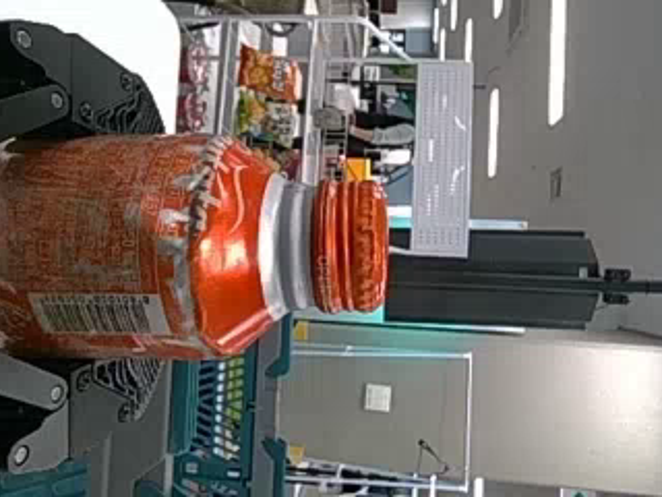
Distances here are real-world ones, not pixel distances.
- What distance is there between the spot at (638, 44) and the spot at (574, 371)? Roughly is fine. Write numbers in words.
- two hundred twenty-eight centimetres
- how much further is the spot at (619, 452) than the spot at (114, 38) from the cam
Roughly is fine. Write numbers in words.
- one hundred fifty-two centimetres
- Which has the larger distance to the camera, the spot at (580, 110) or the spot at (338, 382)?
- the spot at (580, 110)
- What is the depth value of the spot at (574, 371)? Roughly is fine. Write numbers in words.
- two hundred fourteen centimetres
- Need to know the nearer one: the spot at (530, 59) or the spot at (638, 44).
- the spot at (638, 44)
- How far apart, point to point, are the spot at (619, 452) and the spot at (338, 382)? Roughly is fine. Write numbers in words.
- one hundred thirty-seven centimetres
